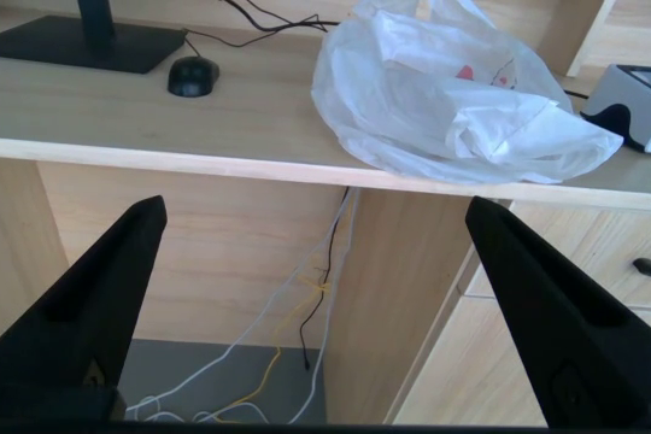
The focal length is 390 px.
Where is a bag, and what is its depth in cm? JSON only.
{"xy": [459, 98], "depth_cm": 23.5}
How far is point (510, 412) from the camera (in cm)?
57.3
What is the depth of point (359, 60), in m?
0.34
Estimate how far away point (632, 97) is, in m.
0.43
